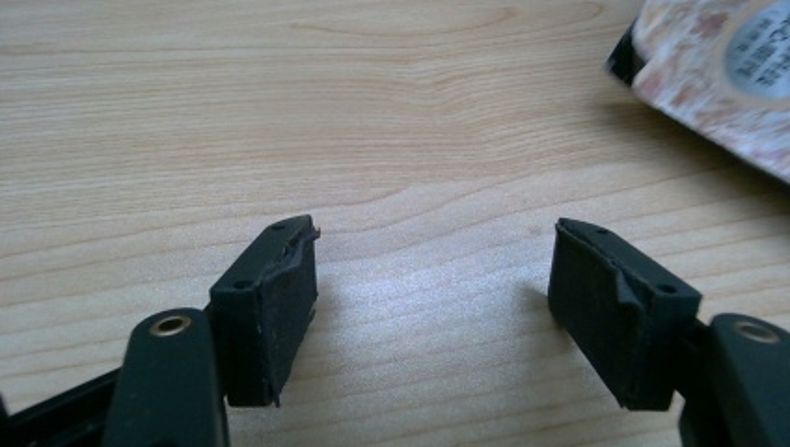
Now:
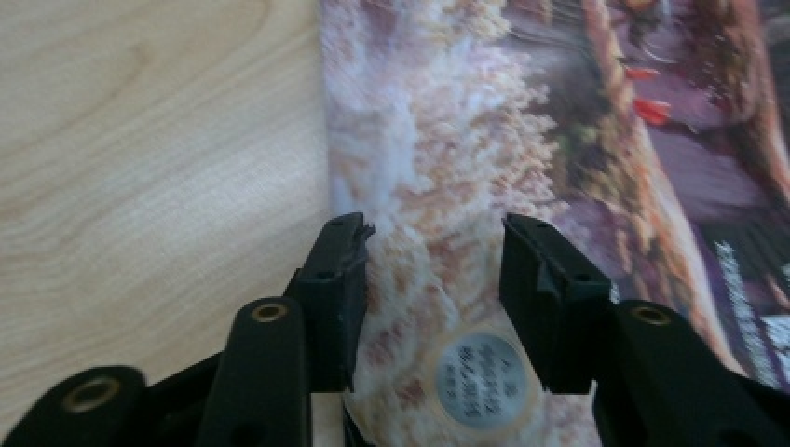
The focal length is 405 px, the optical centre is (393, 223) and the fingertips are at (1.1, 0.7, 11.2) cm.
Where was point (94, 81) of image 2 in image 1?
[474, 16]
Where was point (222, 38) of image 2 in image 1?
[568, 15]
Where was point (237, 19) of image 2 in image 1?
[579, 9]
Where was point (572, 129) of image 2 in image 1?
out of view
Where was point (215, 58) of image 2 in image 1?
[562, 23]
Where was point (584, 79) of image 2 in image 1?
out of view
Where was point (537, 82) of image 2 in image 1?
out of view
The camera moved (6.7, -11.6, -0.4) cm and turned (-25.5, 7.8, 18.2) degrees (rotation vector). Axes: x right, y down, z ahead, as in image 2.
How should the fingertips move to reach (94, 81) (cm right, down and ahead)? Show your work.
Match in image 1: (474, 16)
Lens distortion: small
Without the rotation = (474, 16) rotated by (25.5, -7.8, -18.2) degrees = (305, -315)
Shift in y = -315 - 81 = -396 px
Pixels from centre = -315 - 223 = -538 px
Depth = (focal length · move down - pixels from centre · move ahead) / shift = (405 · (-11.6) - (-538) · (-0.4)) / (-396) = (-4698 - 215.2) / (-396) = -4913.2 / (-396) = 12.4 cm
Right of the camera ≈ -9.3 cm
Down from the camera ≈ -4.4 cm
Offset = (right, down, depth) - fingertips = (-9.3, -4.4, 12.4) - (1.1, 0.7, 11.2) = (-10.4, -5.1, 1.2) cm
Is that point where the fingertips would close? no
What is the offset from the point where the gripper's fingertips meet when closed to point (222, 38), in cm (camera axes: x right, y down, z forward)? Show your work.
Match in image 1: (568, 15)
Lens distortion: small
Without the rotation = (568, 15) rotated by (25.5, -7.8, -18.2) degrees = (434, -351)
Shift in y = -351 - 38 = -389 px
Pixels from centre = -351 - 223 = -574 px
Depth = (focal length · move down - pixels from centre · move ahead) / shift = (405 · (-11.6) - (-574) · (-0.4)) / (-389) = (-4698 - 229.6) / (-389) = -4927.6 / (-389) = 12.7 cm
Right of the camera = (x - centre x) · depth / focal length = (222 - 393) · 12.7 / 405 = -5.4 cm
Down from the camera = (y - centre y) · depth / focal length = (38 - 223) · 12.7 / 405 = -5.8 cm
Offset = (right, down, depth) - fingertips = (-5.4, -5.8, 12.7) - (1.1, 0.7, 11.2) = (-6.5, -6.5, 1.5) cm
Is that point where the fingertips would close? no
